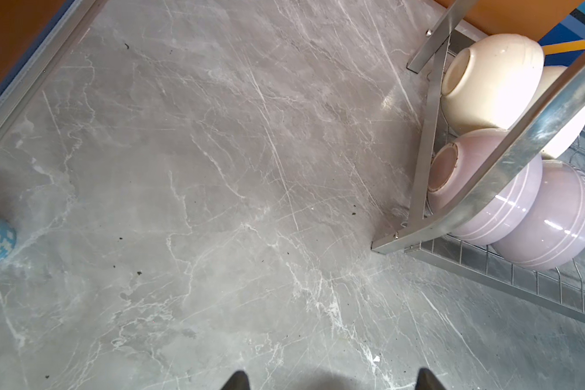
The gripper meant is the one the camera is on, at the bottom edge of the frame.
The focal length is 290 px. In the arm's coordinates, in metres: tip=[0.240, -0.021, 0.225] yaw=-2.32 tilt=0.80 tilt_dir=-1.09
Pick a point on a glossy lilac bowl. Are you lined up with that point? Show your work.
Glossy lilac bowl: at (550, 236)
Where the gripper would land if lowered vertically: (265, 335)
Gap right in the picture ≈ 0.242 m
Gap up in the picture ≈ 0.082 m
Picture right, in the arm's axes = (cos(yaw), sin(yaw)) = (cos(-2.32), sin(-2.32)) = (-0.681, -0.732)
Picture up, in the arm's axes = (-sin(yaw), cos(yaw)) = (0.732, -0.681)
Move = gap right × picture right + gap up × picture up = 0.242 × (-0.681, -0.732) + 0.082 × (0.732, -0.681) = (-0.105, -0.233) m
New position = tip + move = (0.240, -0.021) + (-0.105, -0.233) = (0.135, -0.254) m
Distance to move = √((-0.105)² + (-0.233)²) = 0.256 m
Lined up (within 0.02 m)? 0.256 ≥ 0.02, so no
